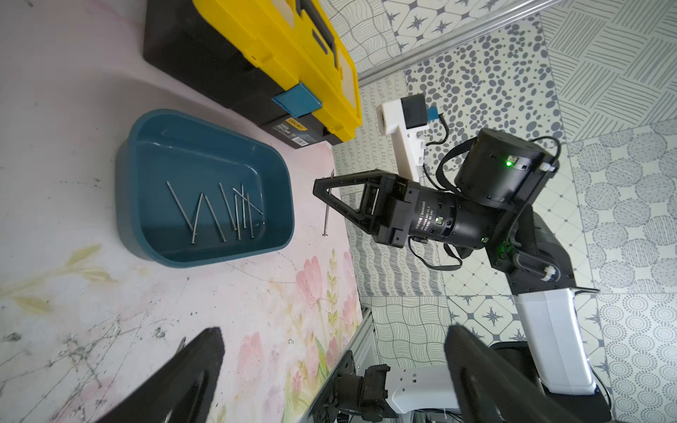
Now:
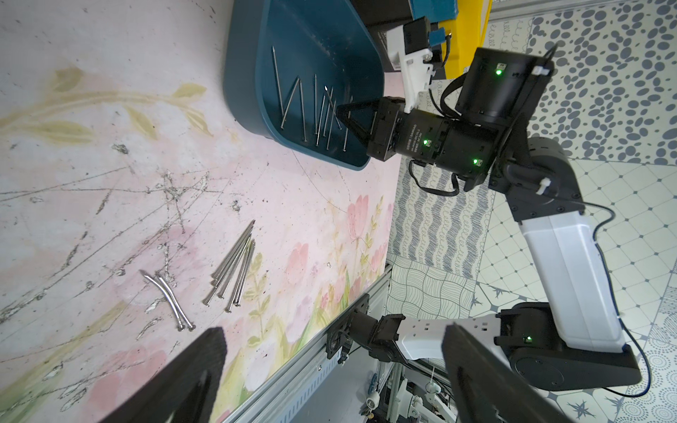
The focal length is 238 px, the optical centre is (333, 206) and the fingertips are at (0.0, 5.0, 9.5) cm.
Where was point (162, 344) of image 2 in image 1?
out of view
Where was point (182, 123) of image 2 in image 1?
[80, 284]
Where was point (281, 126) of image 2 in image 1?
[192, 241]
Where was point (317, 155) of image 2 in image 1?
[240, 252]
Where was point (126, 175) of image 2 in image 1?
[21, 360]
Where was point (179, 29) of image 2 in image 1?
[62, 209]
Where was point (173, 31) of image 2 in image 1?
[57, 213]
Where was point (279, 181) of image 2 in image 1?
[205, 288]
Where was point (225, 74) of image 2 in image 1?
[118, 225]
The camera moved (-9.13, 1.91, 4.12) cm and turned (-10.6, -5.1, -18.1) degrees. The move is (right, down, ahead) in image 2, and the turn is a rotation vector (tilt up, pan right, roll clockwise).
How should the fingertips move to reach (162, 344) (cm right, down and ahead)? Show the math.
Match in image 1: out of view, so can't triangulate
Estimated depth: about 22.7 cm
Right of the camera: about -16.4 cm
Down from the camera: about 12.4 cm
Offset = (right, down, depth) - fingertips = (-16.4, 12.4, 22.7) - (0.0, 5.0, 9.5) = (-16.4, 7.4, 13.2) cm
Between the fingers? no
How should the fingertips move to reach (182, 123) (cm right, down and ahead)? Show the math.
Match in image 1: (80, 284)
Lens distortion: small
Corrected for the turn = (80, 284) rotated by (10.6, 5.1, 18.1) degrees = (120, 163)
Shift in x = 120 - 182 = -62 px
Pixels from centre = 120 - 333 = -213 px
Depth = (focal length * move right - pixels from centre * move ahead) / shift = (238 * (-9.13) - (-213) * 4.12) / (-62) = (-2172.94 - (-877.56)) / (-62) = -1295.38 / (-62) = 20.9 cm
Right of the camera: about -13.3 cm
Down from the camera: about -6.8 cm
Offset = (right, down, depth) - fingertips = (-13.3, -6.8, 20.9) - (0.0, 5.0, 9.5) = (-13.3, -11.8, 11.4) cm
Between the fingers? no
